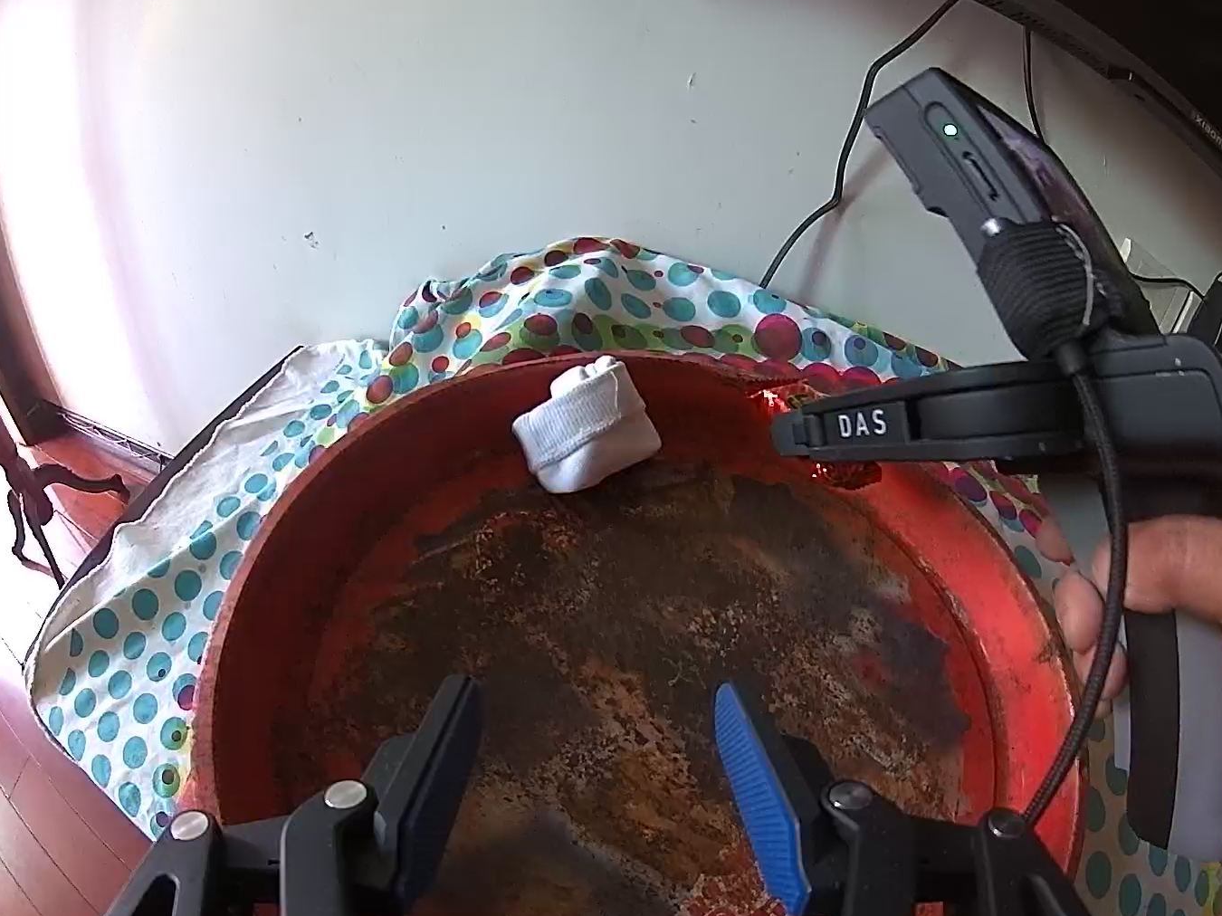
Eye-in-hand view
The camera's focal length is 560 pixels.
(1) Looking at the rolled white sock, how wide is it? Measure in centimetres.
Solution: About 5.6 centimetres
(2) How far does the camera sit from the rolled white sock? Measure in centimetres.
Solution: About 22.5 centimetres
(3) For this image, determine the depth of the worn round red tray. Measure in centimetres.
Solution: About 19.1 centimetres
